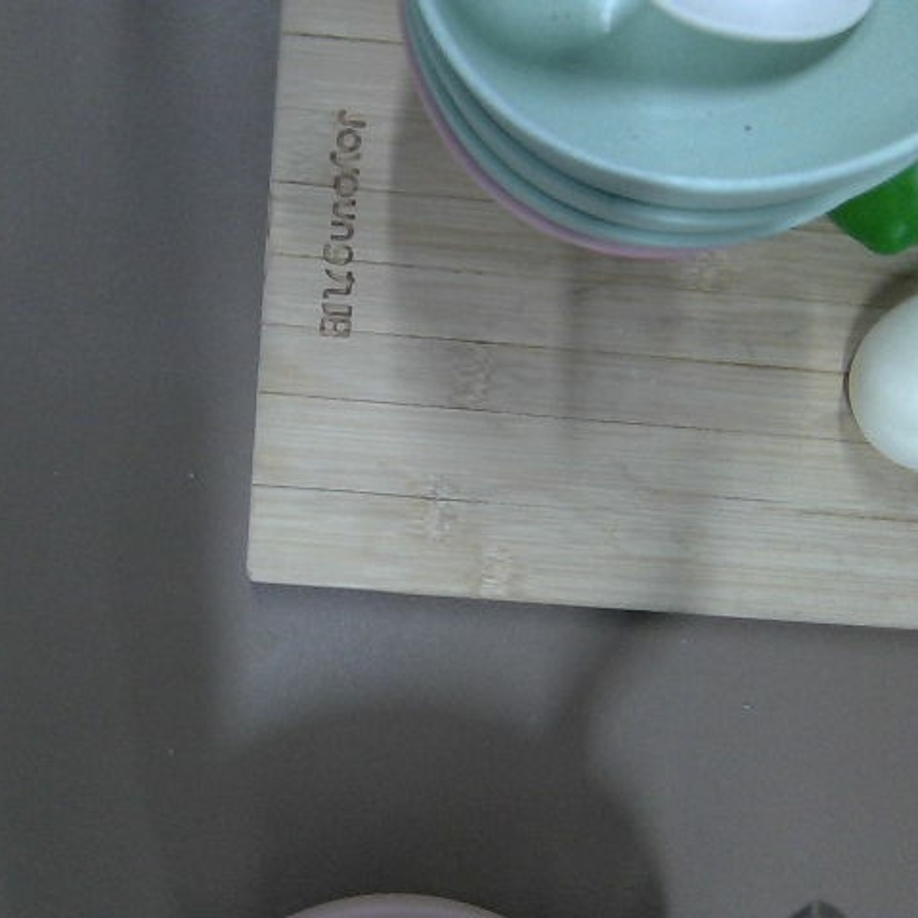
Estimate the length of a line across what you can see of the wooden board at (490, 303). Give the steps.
True span ≈ 19.8 cm
Endpoints: (266, 288), (865, 328)
Span in pixels = sqrt((865 - 266)^2 + (328 - 288)^2) = 600 px
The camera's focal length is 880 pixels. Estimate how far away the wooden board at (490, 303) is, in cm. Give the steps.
Distance = focal length * true span / span in pixels = 880 * 19.8 / 600 = 29.0 cm
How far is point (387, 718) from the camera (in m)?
0.323
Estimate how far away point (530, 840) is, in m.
0.330
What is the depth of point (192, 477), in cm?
31.0
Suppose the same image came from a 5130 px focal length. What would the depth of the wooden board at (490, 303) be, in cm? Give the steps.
Distance = focal length * true span / span in pixels = 5130 * 19.8 / 600 = 169.3 cm
